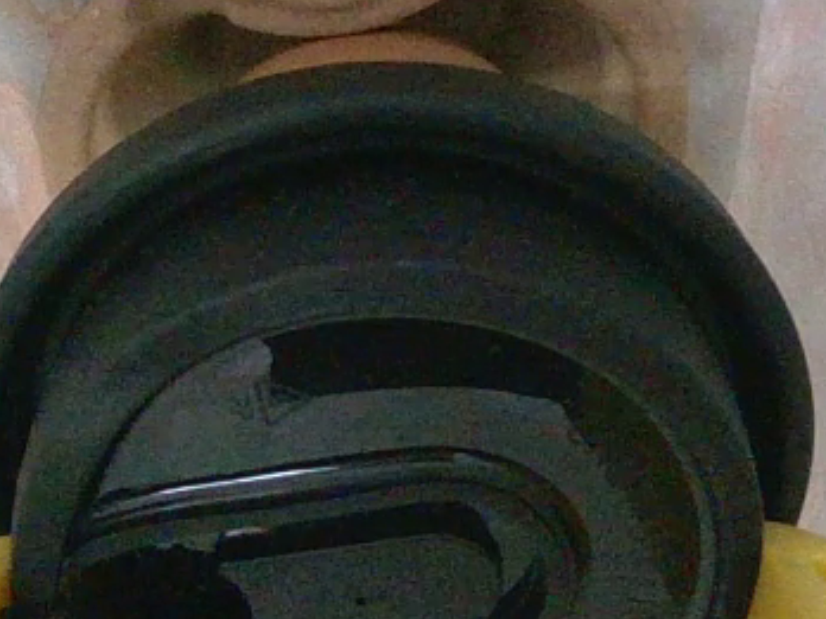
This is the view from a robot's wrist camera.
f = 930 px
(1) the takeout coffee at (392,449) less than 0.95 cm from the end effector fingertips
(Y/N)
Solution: N
